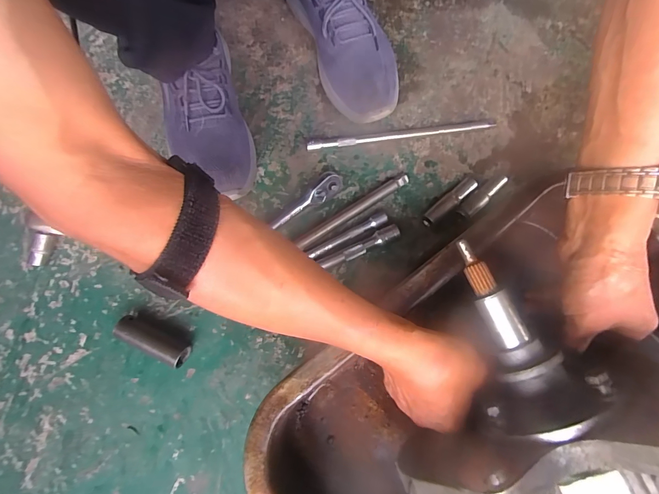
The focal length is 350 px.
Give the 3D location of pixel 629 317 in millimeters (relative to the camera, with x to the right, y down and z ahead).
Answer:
(217, 51, 255)

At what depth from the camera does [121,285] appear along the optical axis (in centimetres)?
41.3

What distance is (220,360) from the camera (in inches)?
15.25

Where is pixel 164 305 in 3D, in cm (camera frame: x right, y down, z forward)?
(-19.3, 6.8, 41.0)

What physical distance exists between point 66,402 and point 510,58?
701mm

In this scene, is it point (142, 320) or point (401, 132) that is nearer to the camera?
point (142, 320)

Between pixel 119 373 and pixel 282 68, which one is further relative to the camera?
pixel 282 68

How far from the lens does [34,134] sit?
14.5 centimetres

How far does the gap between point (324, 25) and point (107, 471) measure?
1.808 ft

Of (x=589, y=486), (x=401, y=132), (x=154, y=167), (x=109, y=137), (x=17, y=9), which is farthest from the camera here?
(x=401, y=132)

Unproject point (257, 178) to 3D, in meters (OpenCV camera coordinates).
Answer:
(-0.092, -0.088, 0.450)

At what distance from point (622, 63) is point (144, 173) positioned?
11.69 inches

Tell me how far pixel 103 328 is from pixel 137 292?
0.052 meters

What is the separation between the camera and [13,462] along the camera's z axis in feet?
1.185

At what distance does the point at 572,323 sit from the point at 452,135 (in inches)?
11.43

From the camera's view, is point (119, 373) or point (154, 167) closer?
point (154, 167)

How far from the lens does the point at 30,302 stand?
1.335 feet

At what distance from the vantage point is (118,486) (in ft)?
1.155

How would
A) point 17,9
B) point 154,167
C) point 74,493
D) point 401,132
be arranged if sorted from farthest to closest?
point 401,132, point 74,493, point 154,167, point 17,9

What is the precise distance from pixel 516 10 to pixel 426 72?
17.4cm

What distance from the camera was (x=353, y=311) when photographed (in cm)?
23.7

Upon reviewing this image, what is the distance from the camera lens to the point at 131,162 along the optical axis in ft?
0.597

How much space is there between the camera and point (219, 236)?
0.638ft
